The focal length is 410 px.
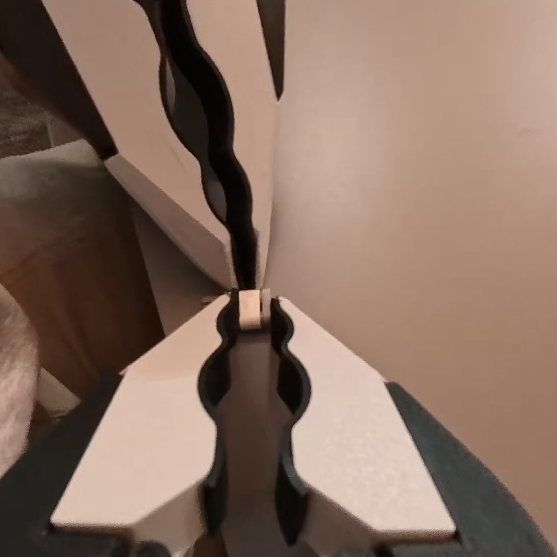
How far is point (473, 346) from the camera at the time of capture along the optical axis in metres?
0.15

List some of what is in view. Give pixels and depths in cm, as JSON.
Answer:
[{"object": "beige table", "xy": [504, 218], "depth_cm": 17.2}]

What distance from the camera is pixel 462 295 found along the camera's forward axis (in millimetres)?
159

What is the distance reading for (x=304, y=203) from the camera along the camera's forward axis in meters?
0.18

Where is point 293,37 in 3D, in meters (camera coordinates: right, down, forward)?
(0.006, -0.114, 0.217)

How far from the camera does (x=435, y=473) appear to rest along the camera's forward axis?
2.73 inches

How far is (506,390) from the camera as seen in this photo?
14.4 centimetres

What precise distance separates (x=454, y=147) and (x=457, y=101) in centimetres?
2.4

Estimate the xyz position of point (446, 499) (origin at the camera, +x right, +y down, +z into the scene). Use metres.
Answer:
(0.028, 0.037, 0.065)

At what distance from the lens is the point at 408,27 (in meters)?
0.22

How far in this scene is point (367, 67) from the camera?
0.21 metres

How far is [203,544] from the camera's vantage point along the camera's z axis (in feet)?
0.42
